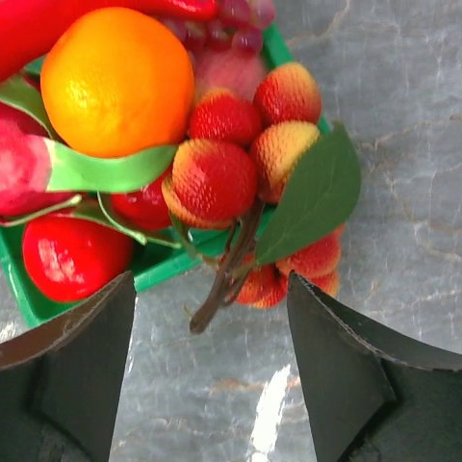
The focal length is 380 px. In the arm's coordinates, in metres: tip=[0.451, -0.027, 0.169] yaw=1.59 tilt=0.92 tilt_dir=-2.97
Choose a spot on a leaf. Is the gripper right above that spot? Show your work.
Leaf: pixel (323, 188)
Spot straight below the gripper: (220, 279)
Offset right in the picture ≈ 0.046 m
Offset up in the picture ≈ 0.040 m
Picture right, in the arm's axes = (cos(yaw), sin(yaw)) = (cos(1.59), sin(1.59)) = (-0.019, 1.000)
Picture up, in the arm's axes = (-sin(yaw), cos(yaw)) = (-1.000, -0.019)
Move = offset right × picture right + offset up × picture up = 0.046 × (-0.019, 1.000) + 0.040 × (-1.000, -0.019) = (-0.041, 0.045) m
Target = tip + move = (0.451, -0.027) + (-0.041, 0.045) = (0.410, 0.018) m
Distance to move = √((-0.041)² + 0.045²) = 0.061 m
Lined up (within 0.02 m)? 0.061 ≥ 0.02, so no
